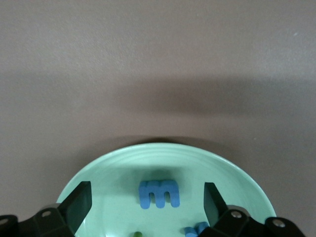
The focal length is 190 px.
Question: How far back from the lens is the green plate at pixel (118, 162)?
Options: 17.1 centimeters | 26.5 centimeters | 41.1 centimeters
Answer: 17.1 centimeters

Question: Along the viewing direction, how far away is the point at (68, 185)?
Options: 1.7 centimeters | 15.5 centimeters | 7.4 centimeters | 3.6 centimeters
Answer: 15.5 centimeters

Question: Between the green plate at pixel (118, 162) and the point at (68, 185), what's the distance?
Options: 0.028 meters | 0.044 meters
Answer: 0.044 meters

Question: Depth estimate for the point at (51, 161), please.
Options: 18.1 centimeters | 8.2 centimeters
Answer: 18.1 centimeters

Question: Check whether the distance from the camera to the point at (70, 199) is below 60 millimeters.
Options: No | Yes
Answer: No

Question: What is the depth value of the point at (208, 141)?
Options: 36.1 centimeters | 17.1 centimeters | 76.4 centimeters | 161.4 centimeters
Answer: 17.1 centimeters

